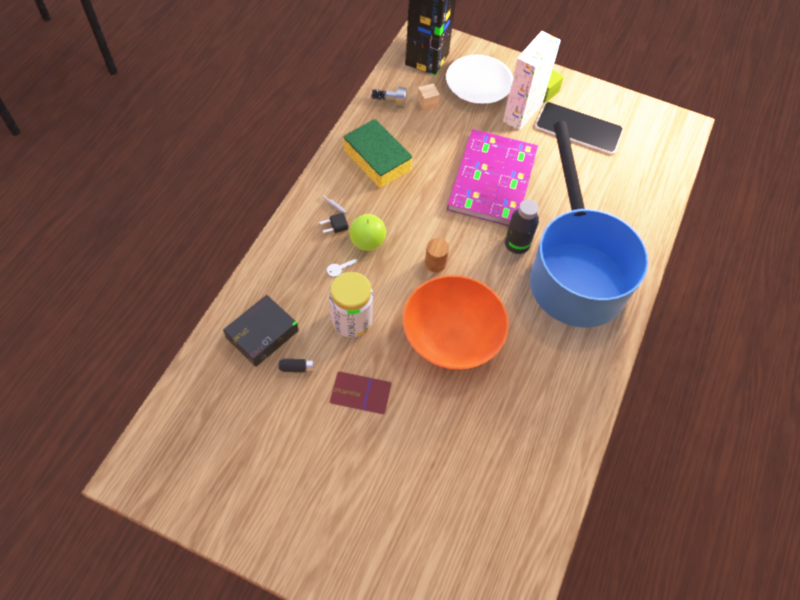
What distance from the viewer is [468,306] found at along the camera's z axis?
3.866 feet

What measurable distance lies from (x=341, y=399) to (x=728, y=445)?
1.270 metres

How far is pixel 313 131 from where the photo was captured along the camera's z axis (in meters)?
2.391

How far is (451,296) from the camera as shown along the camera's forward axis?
117.8 centimetres

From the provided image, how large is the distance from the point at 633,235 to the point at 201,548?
801 mm

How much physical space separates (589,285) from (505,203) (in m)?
0.206

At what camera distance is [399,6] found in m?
2.712

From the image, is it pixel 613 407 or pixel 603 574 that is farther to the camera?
pixel 603 574

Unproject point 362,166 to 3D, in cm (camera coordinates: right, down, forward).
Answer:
(-6.8, -24.1, 131.5)

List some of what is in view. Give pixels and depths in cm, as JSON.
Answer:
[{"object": "block", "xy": [428, 97], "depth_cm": 137.8}, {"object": "bolt", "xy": [391, 96], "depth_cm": 138.3}]

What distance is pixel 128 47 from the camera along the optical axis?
8.359 ft

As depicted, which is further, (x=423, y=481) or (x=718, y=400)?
(x=718, y=400)

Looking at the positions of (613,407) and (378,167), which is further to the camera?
(378,167)

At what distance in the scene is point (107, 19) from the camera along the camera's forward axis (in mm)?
2613

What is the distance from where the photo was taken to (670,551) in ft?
5.811

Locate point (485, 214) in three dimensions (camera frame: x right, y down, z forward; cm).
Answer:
(14.9, -14.9, 126.7)

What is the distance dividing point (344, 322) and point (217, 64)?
68.50 inches

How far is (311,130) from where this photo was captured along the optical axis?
94.20 inches
